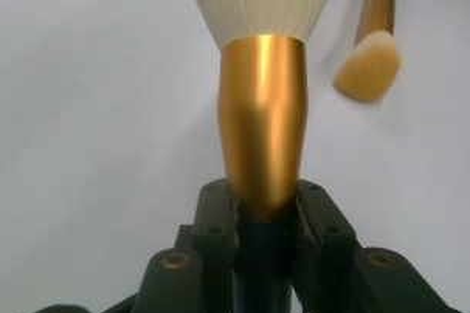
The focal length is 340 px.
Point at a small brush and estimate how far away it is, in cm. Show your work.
Pixel: (363, 81)
Endpoints: (356, 43), (401, 60)
Size in the image = sqrt((401 - 356)**2 + (60 - 43)**2) = 48 px
Physical size ~ 2.5 cm
Depth = focal length * physical size / size in the image = 340 * 2.5 / 48 = 17.7 cm
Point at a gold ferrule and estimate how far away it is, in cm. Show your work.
Pixel: (262, 90)
Endpoints: (262, 34), (262, 219)
Size in the image = 219 - 34 = 185 px
Physical size ~ 4.1 cm
Depth = focal length * physical size / size in the image = 340 * 4.1 / 185 = 7.5 cm
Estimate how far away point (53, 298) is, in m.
0.128
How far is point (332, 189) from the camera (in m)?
0.170
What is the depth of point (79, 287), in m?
0.131
